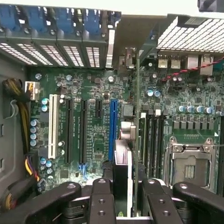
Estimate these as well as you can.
What is the distance between the camera and the gpu @ <122, 164>?
A: 26 cm
B: 8 cm
C: 12 cm
D: 17 cm
Answer: C
Depth reading at the CPU socket @ <191, 163>?
A: 108 cm
B: 42 cm
C: 26 cm
D: 68 cm
Answer: C
Range to the surface at <30, 151>?
A: 25 cm
B: 51 cm
C: 105 cm
D: 12 cm
Answer: A
Give me the range from the camera to the surface at <103, 216>.
A: 4 cm
B: 2 cm
C: 15 cm
D: 7 cm
Answer: D
Given the surface at <195, 156> and the surface at <108, 52>, return the one farther from the camera.
A: the surface at <108, 52>
B: the surface at <195, 156>
Answer: B
What's the distance to the surface at <185, 48> from the camera position?
A: 22 cm
B: 10 cm
Answer: A
Please report the distance between the lens and the surface at <90, 122>.
A: 26 cm
B: 16 cm
Answer: A
